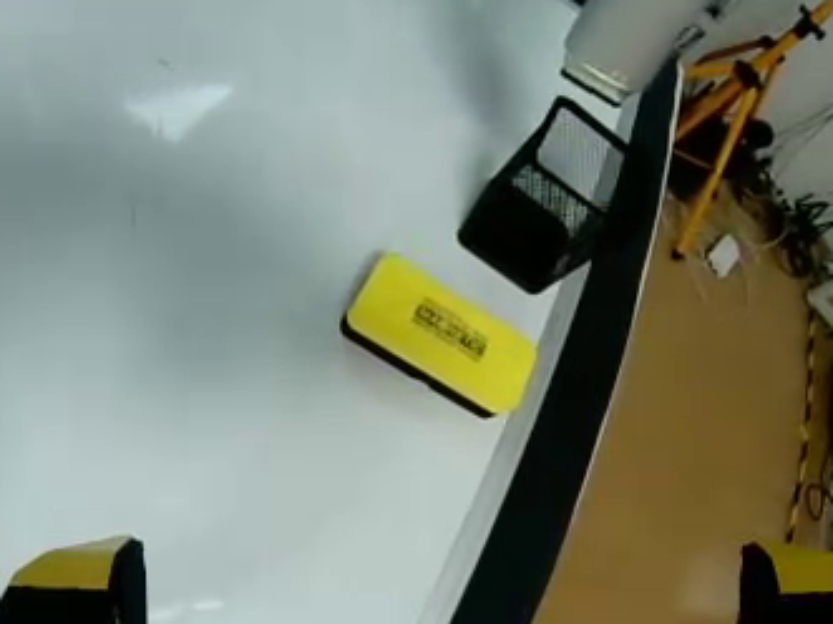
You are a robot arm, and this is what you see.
Query: Between the yellow eraser at column 411, row 320 and the black holder at column 534, row 222, what's the distance, in inches? Tell me briefly.
Result: Around 5.6 inches, point to point.
Query: Please tell me the depth of the yellow eraser at column 411, row 320 as seen from the camera. (in inches) Tell me briefly.
Result: Approximately 11.5 inches.
Query: how big is the yellow eraser at column 411, row 320 lengthwise
(in inches) Tell me briefly.
Result: Looks like 4.2 inches.
